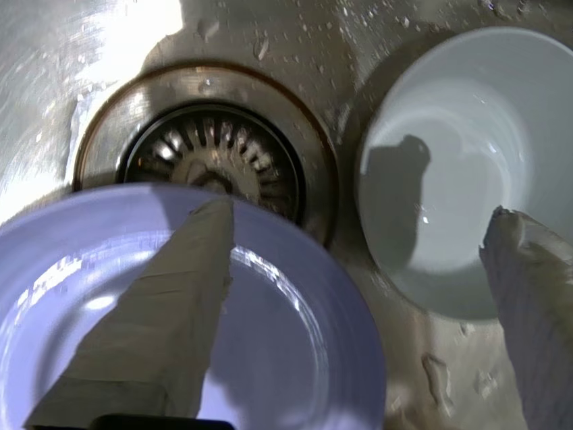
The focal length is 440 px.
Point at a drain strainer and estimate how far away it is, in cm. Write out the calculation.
Pixel: (210, 147)
Edges: (143, 135), (296, 171)
Span in pixels = √((296 - 143)² + (171 - 135)²) = 157 px
Physical span ≈ 6.9 cm
Depth = focal length · physical span / span in pixels = 440 · 6.9 / 157 = 19.3 cm
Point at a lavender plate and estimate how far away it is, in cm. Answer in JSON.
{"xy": [6, 312], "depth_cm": 16.7}
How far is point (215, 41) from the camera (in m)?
0.18
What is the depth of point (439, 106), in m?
0.20
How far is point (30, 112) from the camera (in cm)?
17.2
